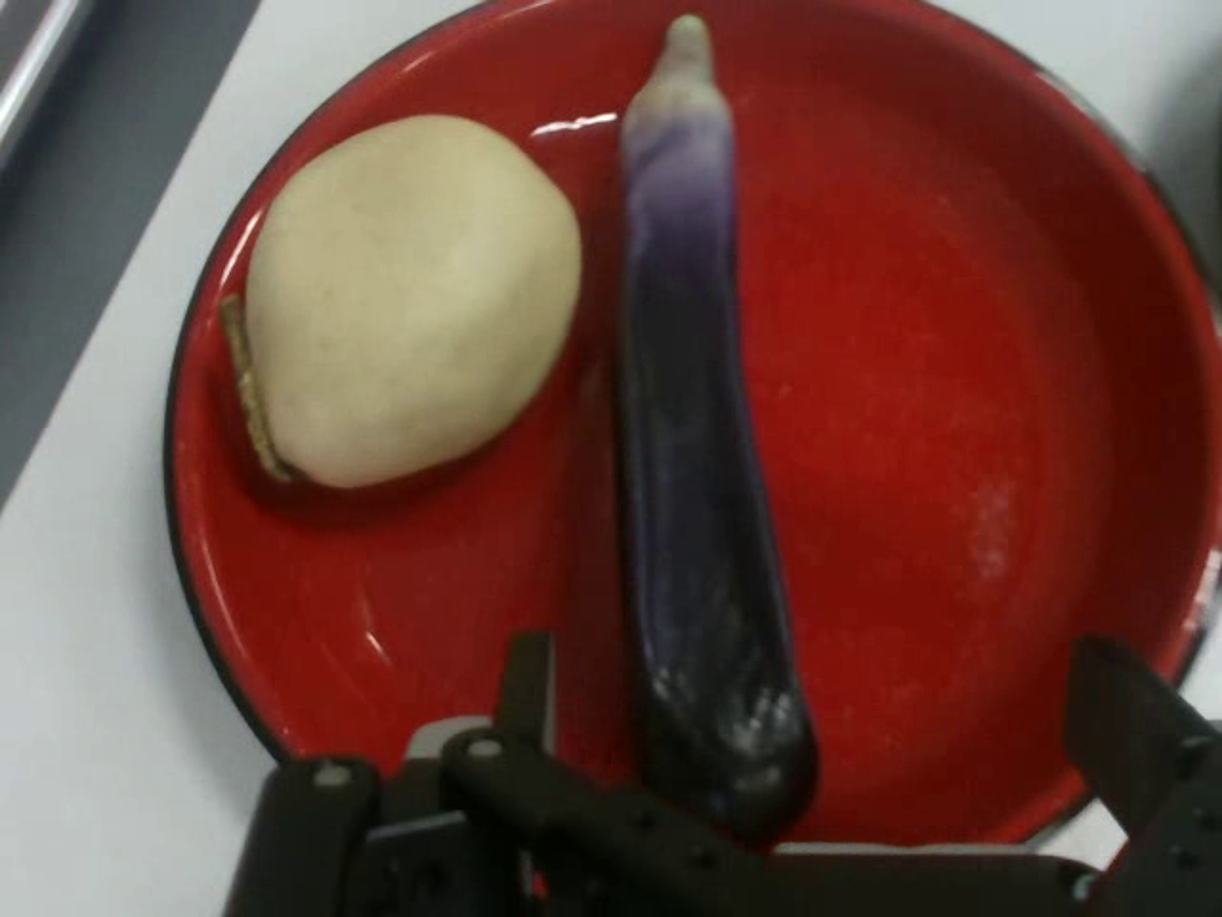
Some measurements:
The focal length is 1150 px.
(1) What width must the gripper clear to close on the pale potato near [413, 295] in metres? Leave out the unit.
Solution: 0.084
(2) Of the red plate near [953, 381] and the purple eggplant near [699, 495], which has the smaller depth?
Solution: purple eggplant
(3) Estimate the real-world distance between the red plate near [953, 381] and the purple eggplant near [699, 495]. Answer in metres. Leave out the unit.
Solution: 0.088
